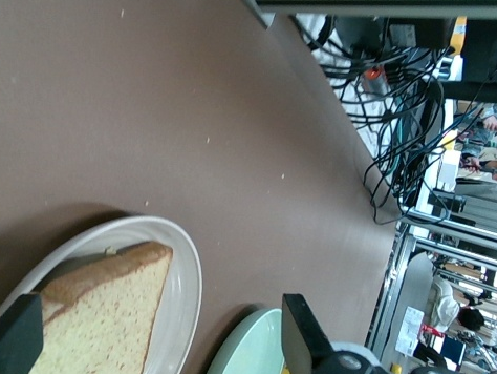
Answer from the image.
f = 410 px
[request] If a marble started at the slice at (100, 307) and rolled straight toward the left edge of the photo, would it cross the photo's centre line?
[reply] no
[request] To push the slice at (100, 307) toward the gripper, which side of it should your hand go on, right or left, as seen from the camera?
[reply] left
